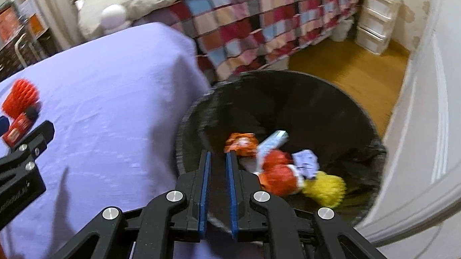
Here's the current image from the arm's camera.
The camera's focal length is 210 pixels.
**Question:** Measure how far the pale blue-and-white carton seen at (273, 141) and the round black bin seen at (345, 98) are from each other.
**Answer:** It's about 14.1 cm.

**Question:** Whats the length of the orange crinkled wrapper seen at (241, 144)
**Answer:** 5.3 cm or so.

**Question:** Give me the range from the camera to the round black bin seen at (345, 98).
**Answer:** About 27.8 cm.

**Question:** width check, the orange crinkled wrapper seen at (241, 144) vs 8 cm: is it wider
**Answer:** no

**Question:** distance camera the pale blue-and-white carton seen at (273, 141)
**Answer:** Close to 34.1 cm.

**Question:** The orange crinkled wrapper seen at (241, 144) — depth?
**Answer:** I'd estimate 31.6 cm.

